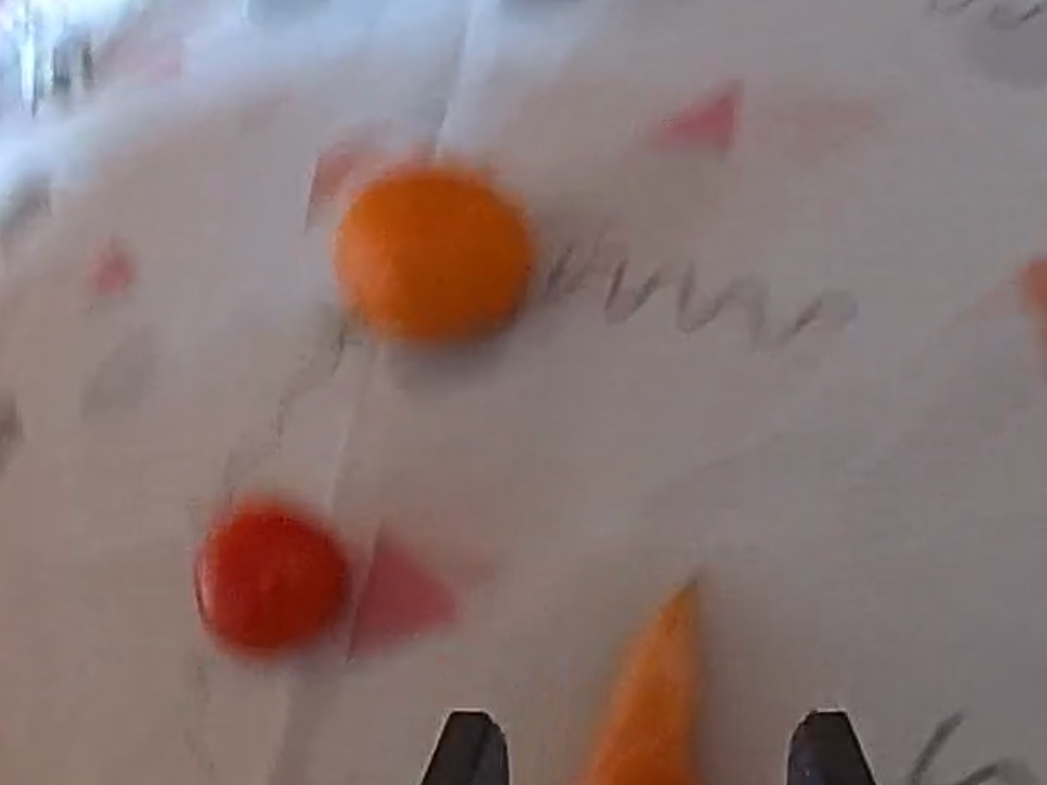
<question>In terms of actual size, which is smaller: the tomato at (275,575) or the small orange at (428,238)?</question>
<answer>tomato</answer>
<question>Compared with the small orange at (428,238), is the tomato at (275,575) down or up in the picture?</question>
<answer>down</answer>
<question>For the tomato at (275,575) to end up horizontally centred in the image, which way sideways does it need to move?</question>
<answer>right</answer>
